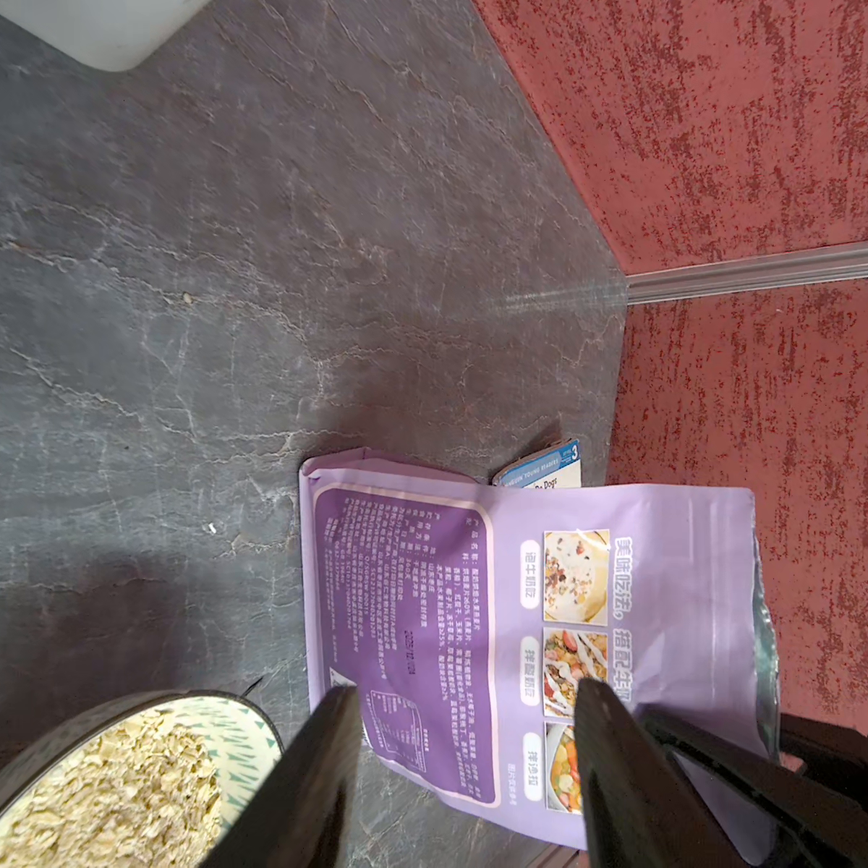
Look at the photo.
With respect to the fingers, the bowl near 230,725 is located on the left.
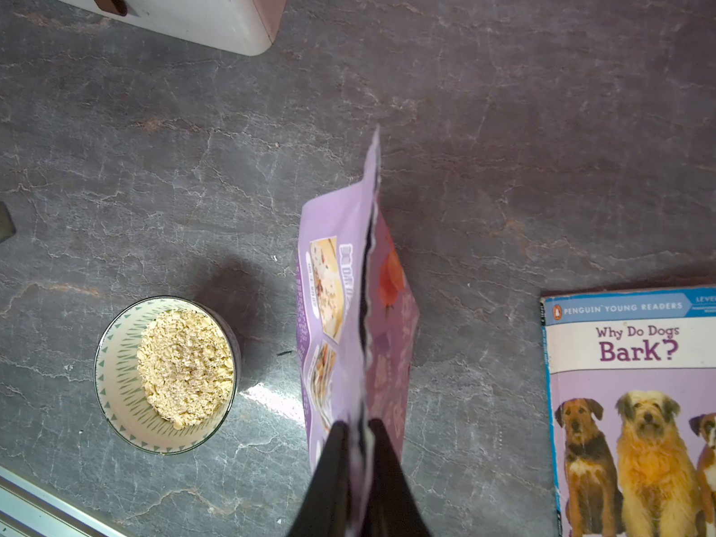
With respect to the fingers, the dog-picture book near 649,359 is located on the right.
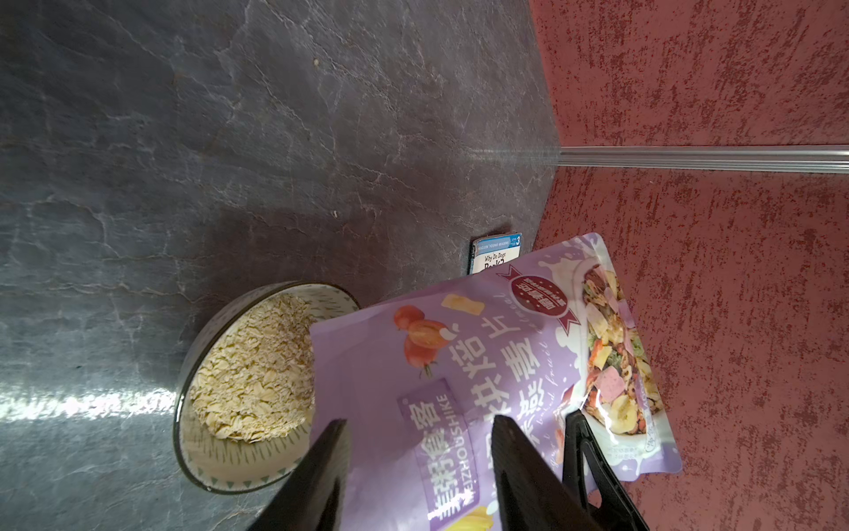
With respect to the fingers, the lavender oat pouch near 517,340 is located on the right.
